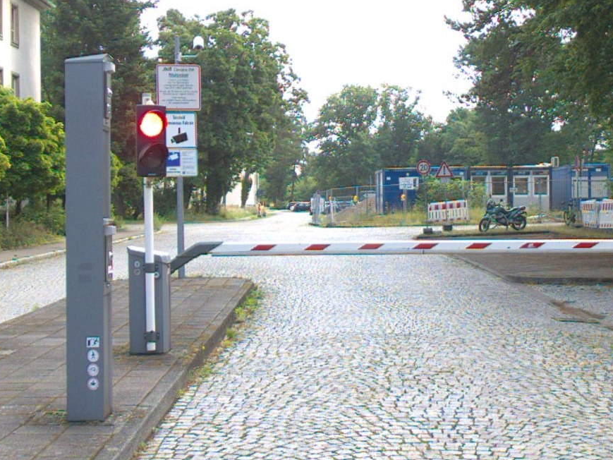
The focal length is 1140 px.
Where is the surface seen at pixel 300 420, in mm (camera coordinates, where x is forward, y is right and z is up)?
(7735, -37, -1229)

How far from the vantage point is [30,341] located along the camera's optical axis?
11080 mm

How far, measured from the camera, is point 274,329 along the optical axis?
44.3 feet

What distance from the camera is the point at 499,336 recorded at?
1263 centimetres

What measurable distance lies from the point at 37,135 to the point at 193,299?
24340 millimetres

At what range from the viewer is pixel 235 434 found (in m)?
7.39

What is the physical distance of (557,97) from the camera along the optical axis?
44671 millimetres

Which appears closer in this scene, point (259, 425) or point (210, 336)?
point (259, 425)

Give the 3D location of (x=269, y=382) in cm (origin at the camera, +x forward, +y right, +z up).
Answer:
(915, -29, -116)

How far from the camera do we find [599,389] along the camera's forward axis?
8.96 meters

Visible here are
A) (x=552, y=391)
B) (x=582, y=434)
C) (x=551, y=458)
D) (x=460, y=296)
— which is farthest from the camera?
(x=460, y=296)

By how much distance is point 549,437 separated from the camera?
713 cm

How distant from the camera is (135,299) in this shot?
10.2 m

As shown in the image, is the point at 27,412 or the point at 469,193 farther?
the point at 469,193

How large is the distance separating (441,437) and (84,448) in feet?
7.29

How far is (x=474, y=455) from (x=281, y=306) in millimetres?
9635

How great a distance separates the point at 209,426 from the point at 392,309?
28.7 ft

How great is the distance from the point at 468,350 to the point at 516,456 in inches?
184

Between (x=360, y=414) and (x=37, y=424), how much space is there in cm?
220

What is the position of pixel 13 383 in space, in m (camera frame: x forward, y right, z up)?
(8.66, -2.20, -1.09)

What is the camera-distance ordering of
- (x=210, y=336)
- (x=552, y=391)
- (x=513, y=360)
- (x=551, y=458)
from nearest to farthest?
1. (x=551, y=458)
2. (x=552, y=391)
3. (x=513, y=360)
4. (x=210, y=336)

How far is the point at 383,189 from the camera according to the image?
65201mm

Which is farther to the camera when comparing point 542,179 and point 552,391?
point 542,179
